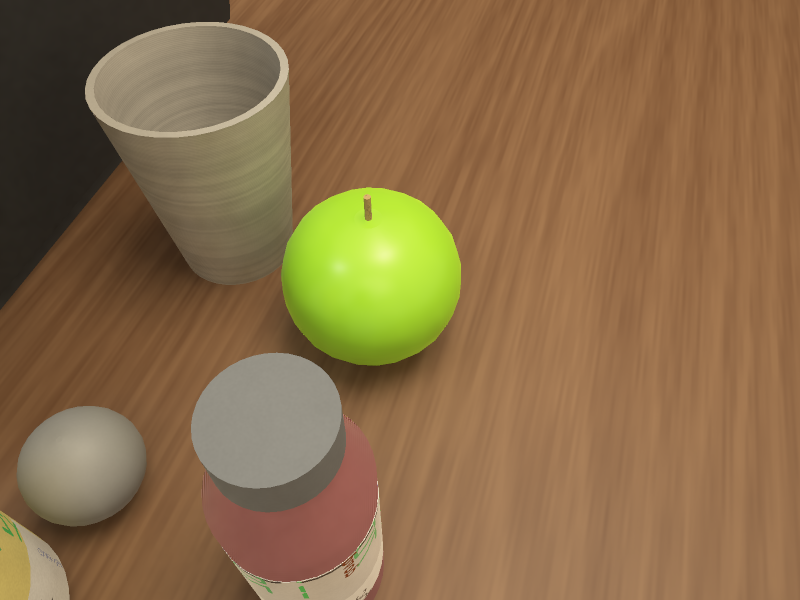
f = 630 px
Depth comparison of the ball at (81,466) and the bottle at (289,481): the farther is the ball.
Of point (369,252) and point (353,468), the camera is closer to point (353,468).
The distance between the camera and point (136,441) comes out to 21.2cm.
From where the picture was taken, the cup at (211,168) is about 22.2cm away.
The distance separating point (116,40) and the ball at (81,466) is roughly 19.9cm.
The depth of point (116,40) is 29.2cm.
Comparing how far point (242,94) and point (233,368) are from the camera, the farther is point (242,94).
Point (674,446) is at a depth of 23.7cm.
